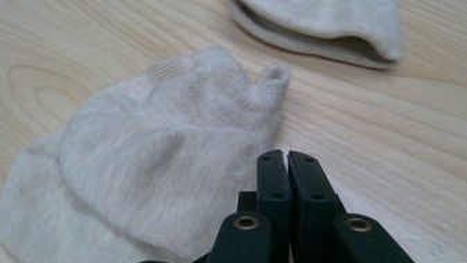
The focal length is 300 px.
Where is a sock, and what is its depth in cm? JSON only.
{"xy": [345, 31], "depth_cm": 13.3}
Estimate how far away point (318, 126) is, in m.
0.131
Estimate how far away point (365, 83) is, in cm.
14.3
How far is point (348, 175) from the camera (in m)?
0.120
